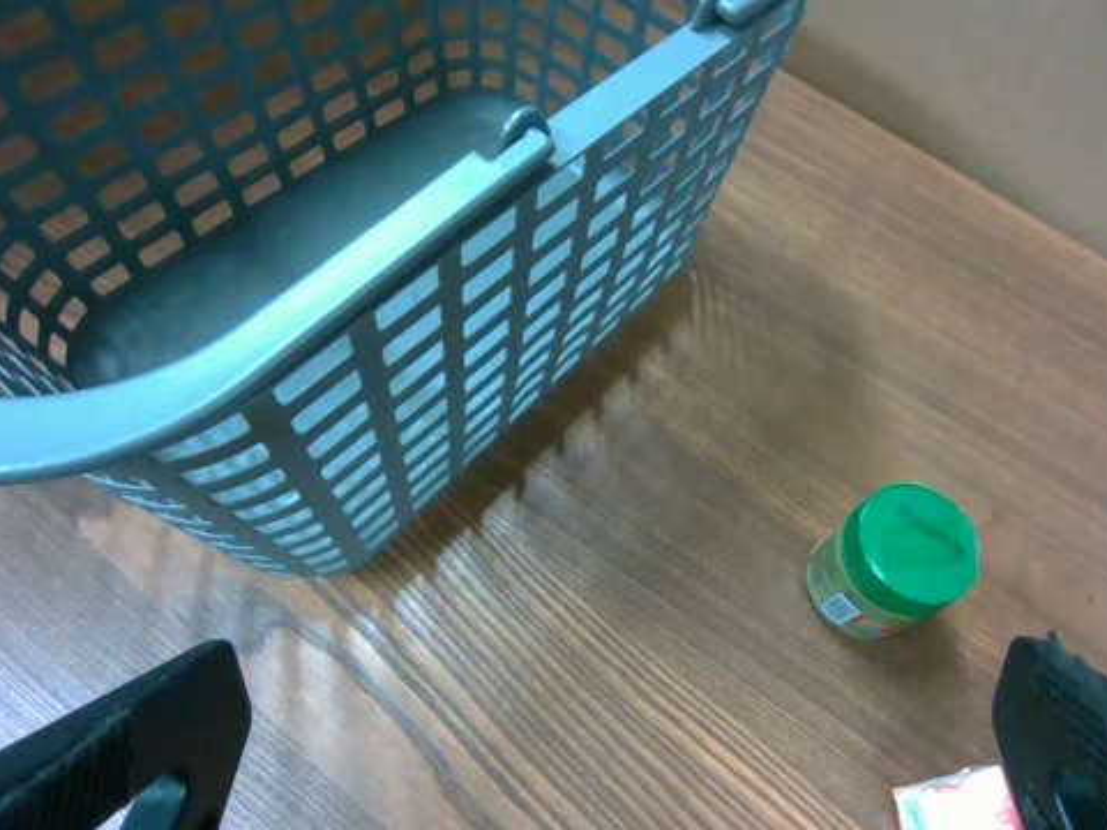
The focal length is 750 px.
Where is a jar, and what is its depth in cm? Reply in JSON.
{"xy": [895, 563], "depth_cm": 37.4}
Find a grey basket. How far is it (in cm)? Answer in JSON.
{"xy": [282, 222], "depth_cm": 50.6}
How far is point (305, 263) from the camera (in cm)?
49.6
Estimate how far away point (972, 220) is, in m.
0.62
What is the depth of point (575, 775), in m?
0.39
